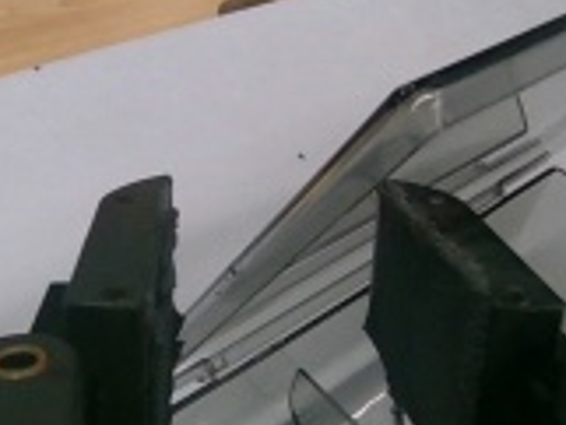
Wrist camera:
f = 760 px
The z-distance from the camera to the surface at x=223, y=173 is 11.9 inches.
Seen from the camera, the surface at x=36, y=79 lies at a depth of 12.8 inches.
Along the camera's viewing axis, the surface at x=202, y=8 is 17.1 inches out.
